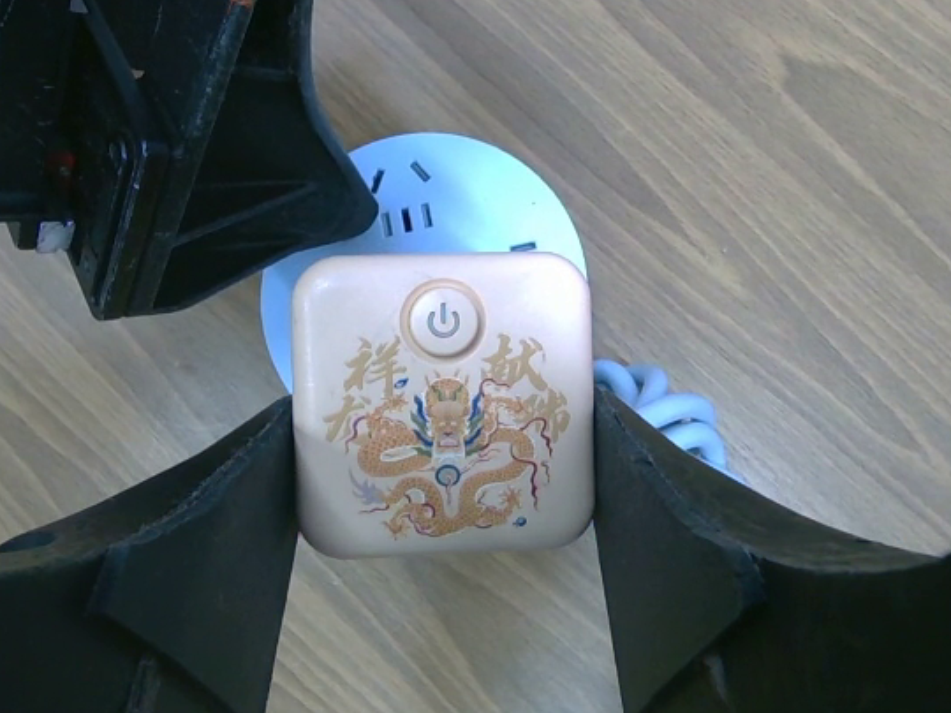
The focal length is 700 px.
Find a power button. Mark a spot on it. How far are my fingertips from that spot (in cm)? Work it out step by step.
Where the fingertips would meet: at (448, 410), depth ≈ 14.9 cm
Power button: at (444, 323), depth ≈ 12.6 cm
Ahead = object depth − fingertip depth = 12.6 − 14.9 = -2.3 cm
Right of the fingertips ≈ 0.0 cm
Down from the fingertips ≈ -1.9 cm
Straight-line distance = √(ahead² + right² + down²) = √((-2.3)² + 0.0² + (-1.9)²) = 3.0 cm
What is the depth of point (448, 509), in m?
0.12
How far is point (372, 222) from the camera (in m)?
0.21
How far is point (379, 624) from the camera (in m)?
0.23
